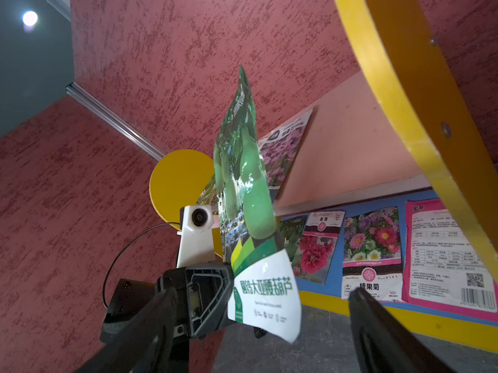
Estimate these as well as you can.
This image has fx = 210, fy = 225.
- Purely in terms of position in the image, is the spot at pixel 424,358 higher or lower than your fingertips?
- The spot at pixel 424,358 is lower in the image.
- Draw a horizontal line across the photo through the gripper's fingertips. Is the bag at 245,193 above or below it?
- The bag at 245,193 appears above the gripper's fingertips in the photo.
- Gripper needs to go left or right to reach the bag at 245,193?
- Left, that's it.
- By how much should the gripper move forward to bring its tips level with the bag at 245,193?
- 77 mm.
